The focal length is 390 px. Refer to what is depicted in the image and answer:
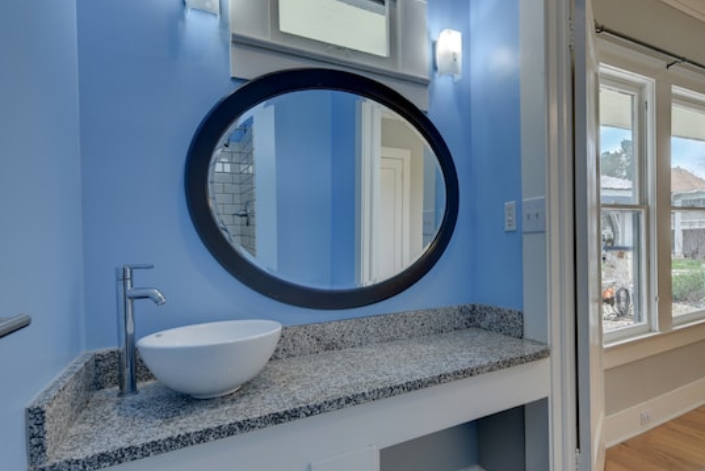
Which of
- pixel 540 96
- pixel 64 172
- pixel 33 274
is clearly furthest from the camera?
pixel 540 96

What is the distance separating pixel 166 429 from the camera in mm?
862

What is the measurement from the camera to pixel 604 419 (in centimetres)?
189

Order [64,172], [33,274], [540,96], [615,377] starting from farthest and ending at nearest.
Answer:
[615,377] → [540,96] → [64,172] → [33,274]

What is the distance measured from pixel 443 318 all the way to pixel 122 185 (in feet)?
4.10

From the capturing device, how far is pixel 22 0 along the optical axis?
0.78 m

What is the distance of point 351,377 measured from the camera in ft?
3.69

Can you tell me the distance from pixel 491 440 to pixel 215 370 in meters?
1.25

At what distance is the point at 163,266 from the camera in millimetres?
1222

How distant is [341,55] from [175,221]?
84cm

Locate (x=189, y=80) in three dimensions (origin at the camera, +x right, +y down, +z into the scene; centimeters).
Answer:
(-51, -49, 125)

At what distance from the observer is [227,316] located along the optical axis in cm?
129

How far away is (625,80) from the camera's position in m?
2.08

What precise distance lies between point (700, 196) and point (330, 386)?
2.96 m

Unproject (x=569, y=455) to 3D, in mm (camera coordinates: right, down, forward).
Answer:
(770, 781, 1349)

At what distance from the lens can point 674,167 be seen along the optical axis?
2411 mm

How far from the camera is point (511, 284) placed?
1505 millimetres

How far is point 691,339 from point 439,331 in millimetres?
1861

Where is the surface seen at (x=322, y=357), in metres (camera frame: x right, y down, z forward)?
(-0.10, 0.41, 1.34)

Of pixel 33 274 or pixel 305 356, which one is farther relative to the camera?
pixel 305 356

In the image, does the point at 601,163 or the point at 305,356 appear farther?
the point at 601,163

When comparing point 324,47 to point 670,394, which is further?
point 670,394

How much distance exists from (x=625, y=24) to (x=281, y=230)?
2130 millimetres
